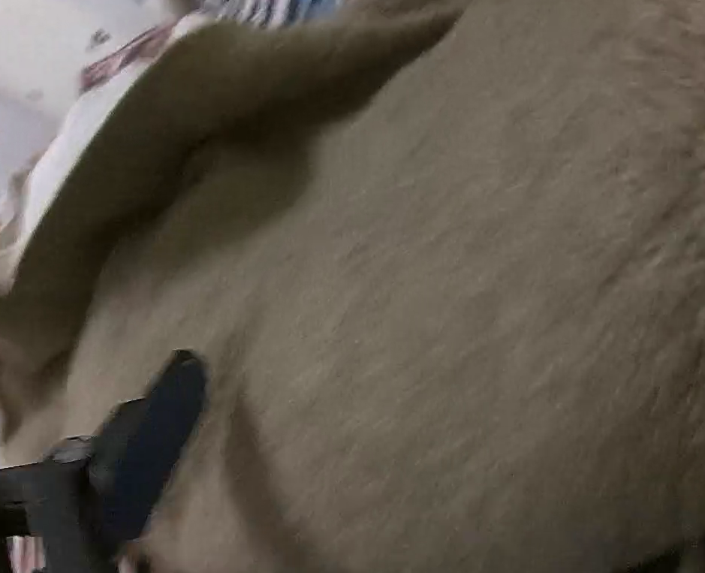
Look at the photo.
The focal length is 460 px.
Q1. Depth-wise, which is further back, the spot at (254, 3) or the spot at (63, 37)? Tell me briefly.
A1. the spot at (63, 37)

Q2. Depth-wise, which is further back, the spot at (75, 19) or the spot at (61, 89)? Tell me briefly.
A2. the spot at (61, 89)

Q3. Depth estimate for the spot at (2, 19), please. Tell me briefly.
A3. Estimated at 2.18 m.

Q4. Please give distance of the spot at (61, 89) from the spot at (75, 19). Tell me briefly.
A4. Just about 0.60 m.

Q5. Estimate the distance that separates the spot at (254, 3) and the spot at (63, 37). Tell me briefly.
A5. 2.80 m

